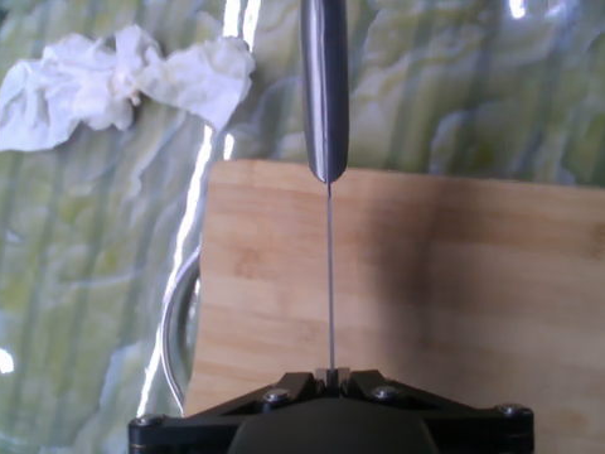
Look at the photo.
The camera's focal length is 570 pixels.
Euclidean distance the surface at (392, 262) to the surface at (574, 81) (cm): 15.0
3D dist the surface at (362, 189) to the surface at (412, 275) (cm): 6.1
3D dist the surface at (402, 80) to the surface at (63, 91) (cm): 23.9
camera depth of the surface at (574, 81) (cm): 32.4
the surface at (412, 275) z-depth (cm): 34.1
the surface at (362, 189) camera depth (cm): 35.0
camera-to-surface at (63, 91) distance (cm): 41.6
